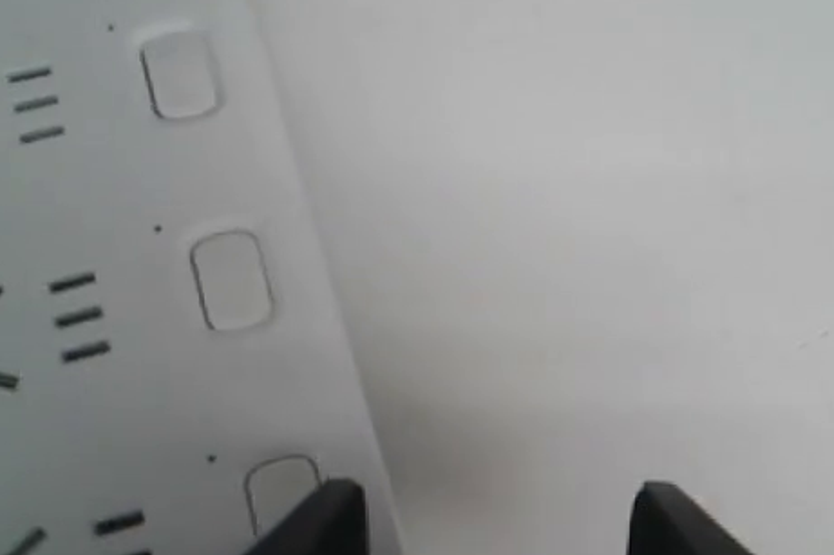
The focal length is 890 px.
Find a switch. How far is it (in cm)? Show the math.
Pixel: (176, 58)
Edges: (149, 82), (214, 68)
Size in pixels = sqrt((214 - 149)**2 + (82 - 68)**2) = 66 px
Real size ~ 1.1 cm
Distance from the camera = focal length * real size / size in pixels = 890 * 1.1 / 66 = 14.8 cm
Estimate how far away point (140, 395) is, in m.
0.139
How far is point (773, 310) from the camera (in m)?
0.187
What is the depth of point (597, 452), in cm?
17.7
